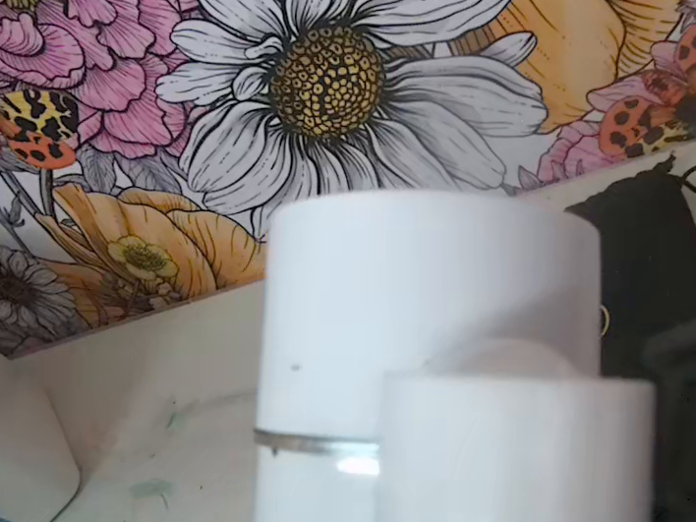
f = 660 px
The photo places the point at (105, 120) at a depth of 24 inches.
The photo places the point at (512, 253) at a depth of 3 inches.
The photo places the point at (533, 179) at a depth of 22 inches.
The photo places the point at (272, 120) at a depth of 23 inches.
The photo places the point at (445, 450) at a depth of 3 inches.
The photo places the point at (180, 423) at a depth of 23 inches.
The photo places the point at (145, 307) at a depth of 30 inches.
